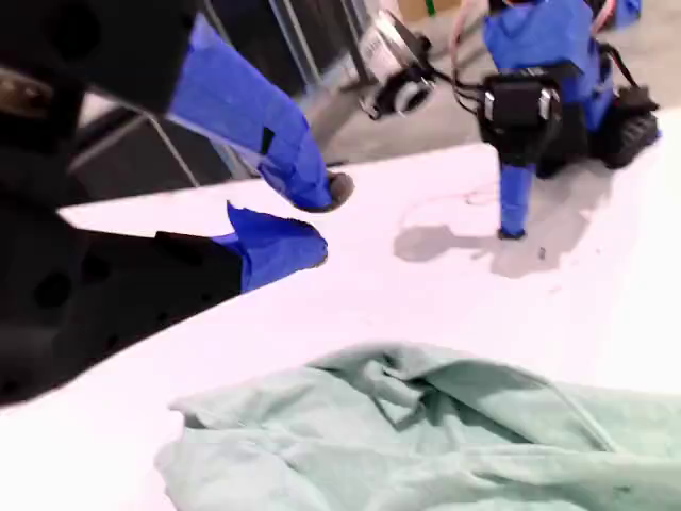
### Where along the depth axis is point (448, 198), counting from the camera?
a: 37.8 centimetres
b: 81.0 centimetres
a

### Depth of point (491, 259) from the viewer?
a: 63.0 centimetres
b: 133.0 centimetres
c: 29.9 centimetres
c

### Looking at this photo, what's the depth of point (646, 357)?
a: 20.8 centimetres
b: 44.4 centimetres
c: 14.2 centimetres
d: 30.4 centimetres
a

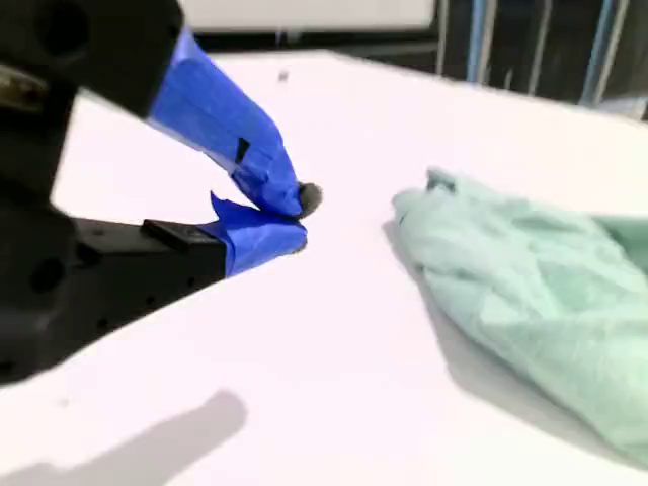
### Where along the depth axis is point (394, 401), counting from the camera?
a: 7.0 centimetres
b: 29.7 centimetres
c: 61.1 centimetres
d: 14.4 centimetres
d

### Depth of point (374, 339) from the viewer?
a: 7.4 centimetres
b: 11.3 centimetres
c: 17.2 centimetres
d: 26.2 centimetres
c

### Looking at this photo, what's the depth of point (210, 432)?
a: 7.2 centimetres
b: 46.8 centimetres
c: 25.1 centimetres
d: 13.5 centimetres
d

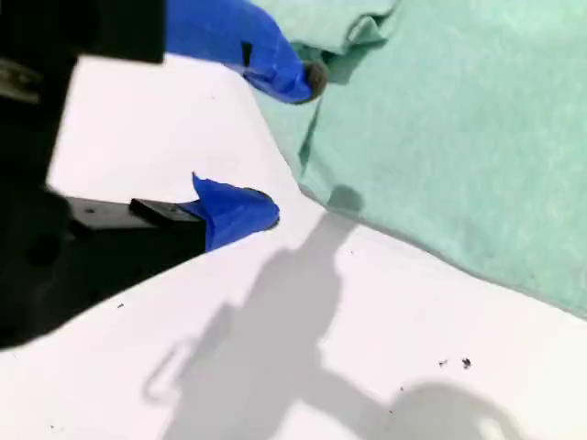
### Where along the depth axis is point (109, 181), counting from the camera?
a: 13.3 centimetres
b: 3.3 centimetres
c: 26.8 centimetres
d: 6.6 centimetres
c

### Depth of point (138, 153) from the viewer?
a: 4.1 centimetres
b: 14.2 centimetres
c: 26.3 centimetres
d: 7.6 centimetres
c

### Looking at this photo, what's the depth of point (255, 267)?
a: 19.7 centimetres
b: 38.0 centimetres
a

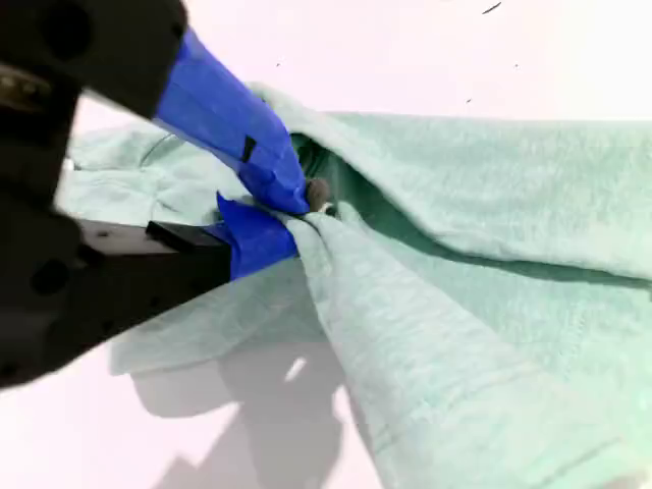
### Where along the depth axis is point (269, 444), counting from the camera?
a: 8.8 centimetres
b: 16.3 centimetres
b

### Depth of point (452, 79) from the viewer?
a: 25.1 centimetres
b: 41.3 centimetres
c: 9.2 centimetres
d: 15.2 centimetres
a

### Looking at this photo, what's the depth of point (314, 66)?
a: 59.1 centimetres
b: 113.7 centimetres
c: 30.7 centimetres
d: 16.0 centimetres
c

